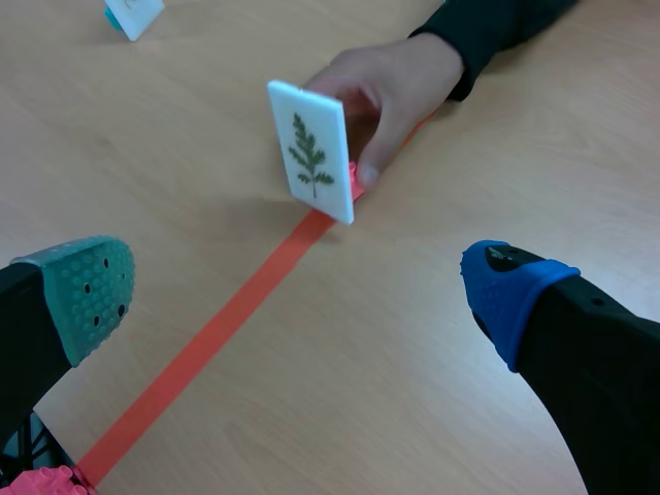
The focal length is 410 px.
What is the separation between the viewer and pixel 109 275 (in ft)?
0.35

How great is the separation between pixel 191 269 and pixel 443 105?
0.829ft

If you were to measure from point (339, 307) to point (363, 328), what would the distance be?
0.02 meters

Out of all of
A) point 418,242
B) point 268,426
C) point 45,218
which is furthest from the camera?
point 45,218

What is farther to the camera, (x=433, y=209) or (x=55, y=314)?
(x=433, y=209)

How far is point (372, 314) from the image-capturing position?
0.28 meters

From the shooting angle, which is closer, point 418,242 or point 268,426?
point 268,426

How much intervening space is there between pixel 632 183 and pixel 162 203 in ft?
1.22

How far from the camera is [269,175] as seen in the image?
13.23 inches

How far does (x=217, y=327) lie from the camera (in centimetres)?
28.3

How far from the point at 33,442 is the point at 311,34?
0.41m

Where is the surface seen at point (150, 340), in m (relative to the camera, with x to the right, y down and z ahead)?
(-0.132, 0.067, 0.283)

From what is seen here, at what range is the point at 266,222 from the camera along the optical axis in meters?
0.32

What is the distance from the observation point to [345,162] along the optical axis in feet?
0.81

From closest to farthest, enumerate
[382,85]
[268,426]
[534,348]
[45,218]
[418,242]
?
[534,348]
[268,426]
[382,85]
[418,242]
[45,218]

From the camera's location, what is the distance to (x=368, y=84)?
274 millimetres

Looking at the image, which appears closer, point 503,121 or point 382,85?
point 382,85

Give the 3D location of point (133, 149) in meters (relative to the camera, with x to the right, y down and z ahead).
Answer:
(-0.183, -0.087, 0.362)

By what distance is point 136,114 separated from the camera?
1.245ft

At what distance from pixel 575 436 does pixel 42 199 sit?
411mm

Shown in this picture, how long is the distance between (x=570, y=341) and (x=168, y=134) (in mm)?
370

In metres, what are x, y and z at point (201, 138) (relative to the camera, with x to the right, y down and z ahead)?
(-0.121, -0.096, 0.360)

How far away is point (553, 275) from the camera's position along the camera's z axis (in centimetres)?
8.2
